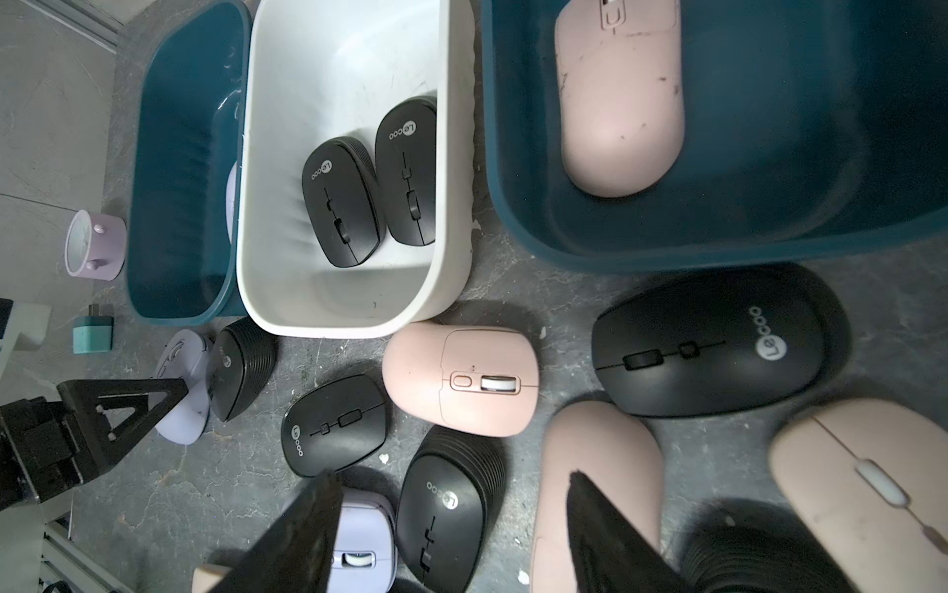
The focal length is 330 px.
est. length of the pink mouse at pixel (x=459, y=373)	10 cm.
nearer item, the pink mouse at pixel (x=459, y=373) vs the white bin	The pink mouse.
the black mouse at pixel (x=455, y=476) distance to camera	19 cm.
